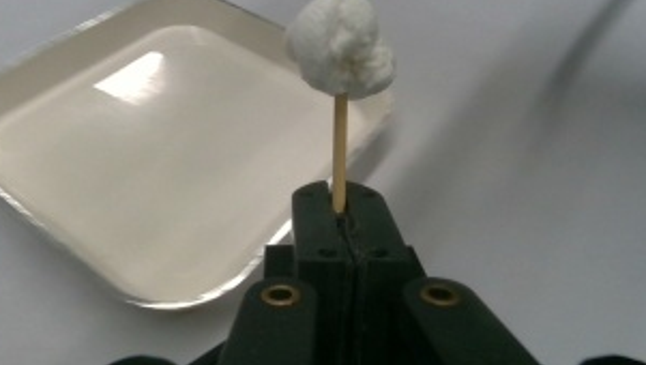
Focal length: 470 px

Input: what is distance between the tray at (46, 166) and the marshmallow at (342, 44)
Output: 15.2 cm
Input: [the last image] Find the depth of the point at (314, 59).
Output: 9.2 cm
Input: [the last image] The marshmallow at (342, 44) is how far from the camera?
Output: 8.9 cm
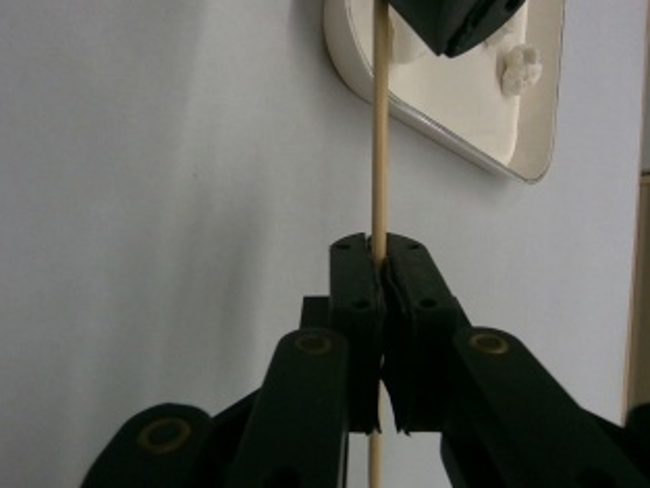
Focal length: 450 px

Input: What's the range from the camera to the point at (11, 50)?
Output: 9.4 cm
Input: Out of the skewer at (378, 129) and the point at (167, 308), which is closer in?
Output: The skewer at (378, 129)
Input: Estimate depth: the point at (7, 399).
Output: 9.3 cm
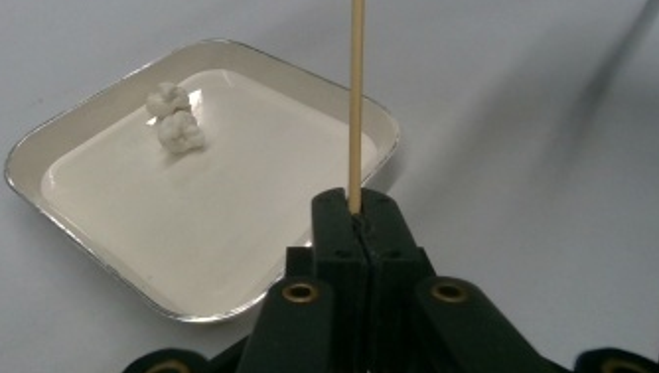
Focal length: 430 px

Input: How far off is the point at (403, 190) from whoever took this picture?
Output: 21.5 cm
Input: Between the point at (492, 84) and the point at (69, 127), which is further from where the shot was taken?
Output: The point at (492, 84)
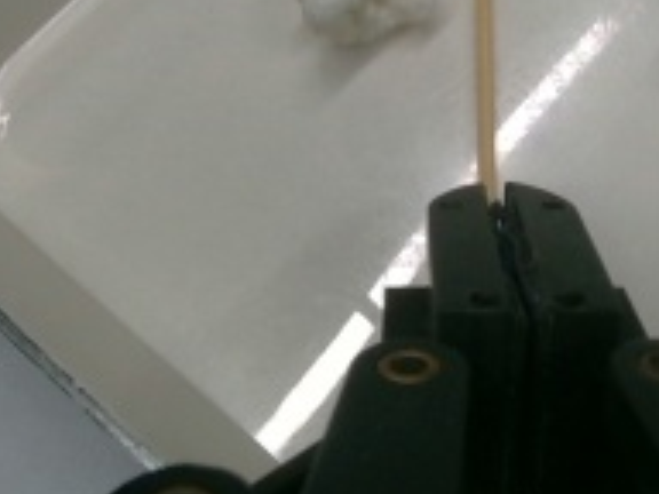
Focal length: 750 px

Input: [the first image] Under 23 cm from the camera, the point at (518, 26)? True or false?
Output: False
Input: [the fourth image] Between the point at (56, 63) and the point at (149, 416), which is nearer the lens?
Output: The point at (149, 416)
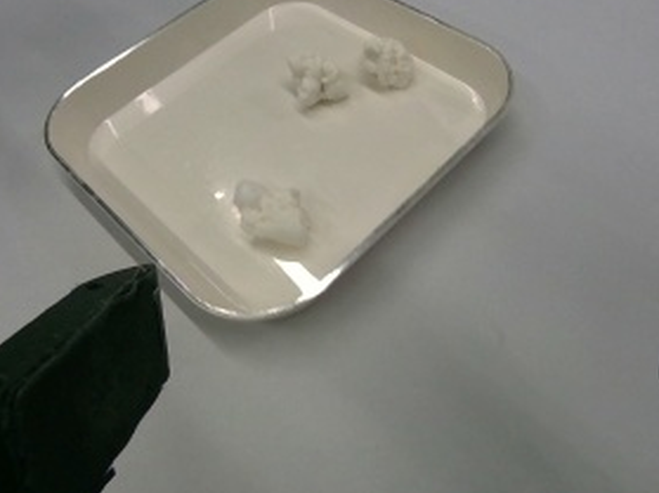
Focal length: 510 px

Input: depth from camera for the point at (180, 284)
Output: 16.6 cm
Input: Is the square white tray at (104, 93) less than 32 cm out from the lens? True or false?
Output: True
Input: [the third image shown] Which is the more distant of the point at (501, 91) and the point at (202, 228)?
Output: The point at (501, 91)
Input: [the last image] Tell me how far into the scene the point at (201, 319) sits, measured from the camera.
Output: 17.9 cm
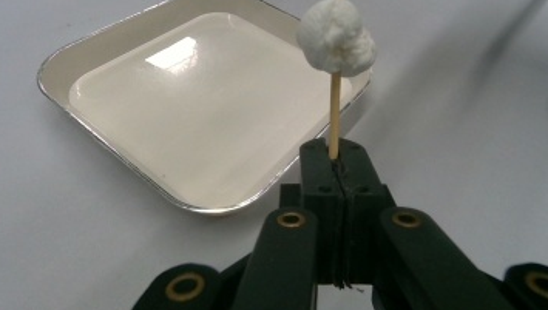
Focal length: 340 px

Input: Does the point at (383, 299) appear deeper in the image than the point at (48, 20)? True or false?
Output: False
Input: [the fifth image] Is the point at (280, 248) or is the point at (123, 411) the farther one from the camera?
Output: The point at (280, 248)
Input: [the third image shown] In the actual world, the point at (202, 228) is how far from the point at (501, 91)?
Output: 20.3 cm
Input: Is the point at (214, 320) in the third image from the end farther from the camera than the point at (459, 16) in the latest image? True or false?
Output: False
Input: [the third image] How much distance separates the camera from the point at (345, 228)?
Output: 9.1 cm
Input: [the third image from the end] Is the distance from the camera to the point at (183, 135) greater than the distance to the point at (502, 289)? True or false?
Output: True
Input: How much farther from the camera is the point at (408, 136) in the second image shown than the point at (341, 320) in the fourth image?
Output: 6.4 cm
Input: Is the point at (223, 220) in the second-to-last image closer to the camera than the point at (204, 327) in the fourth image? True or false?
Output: False
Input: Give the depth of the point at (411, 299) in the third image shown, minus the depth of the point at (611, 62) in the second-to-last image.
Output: -14.0 cm
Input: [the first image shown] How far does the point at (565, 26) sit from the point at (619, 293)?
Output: 19.4 cm
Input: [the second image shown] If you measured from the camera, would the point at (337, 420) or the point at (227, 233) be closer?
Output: The point at (337, 420)
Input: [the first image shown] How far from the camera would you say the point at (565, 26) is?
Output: 30.9 cm
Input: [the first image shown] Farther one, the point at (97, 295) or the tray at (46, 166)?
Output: The tray at (46, 166)
